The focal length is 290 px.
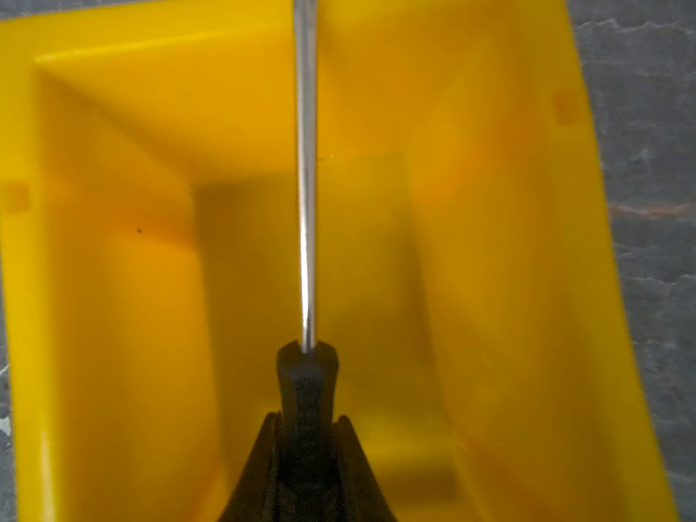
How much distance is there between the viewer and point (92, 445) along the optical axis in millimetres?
54

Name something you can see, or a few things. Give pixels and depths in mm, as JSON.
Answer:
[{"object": "screwdriver", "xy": [306, 252], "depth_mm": 69}]

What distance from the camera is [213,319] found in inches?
4.81

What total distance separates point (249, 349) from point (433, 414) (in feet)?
0.279

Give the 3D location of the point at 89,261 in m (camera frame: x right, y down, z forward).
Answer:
(-0.059, 0.000, 0.060)

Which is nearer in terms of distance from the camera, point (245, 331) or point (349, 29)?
point (349, 29)

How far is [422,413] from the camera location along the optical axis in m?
0.133

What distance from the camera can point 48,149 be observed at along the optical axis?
0.174ft

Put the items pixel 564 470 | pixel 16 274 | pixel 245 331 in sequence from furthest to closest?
pixel 245 331
pixel 564 470
pixel 16 274

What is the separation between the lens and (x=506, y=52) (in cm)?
6.9

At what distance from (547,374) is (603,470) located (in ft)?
0.056

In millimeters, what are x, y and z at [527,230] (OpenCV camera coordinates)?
(40, -6, 72)

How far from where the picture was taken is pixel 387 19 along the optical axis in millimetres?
64

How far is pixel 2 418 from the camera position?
113 millimetres

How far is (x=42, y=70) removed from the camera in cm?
5.2

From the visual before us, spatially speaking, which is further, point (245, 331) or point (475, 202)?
point (245, 331)
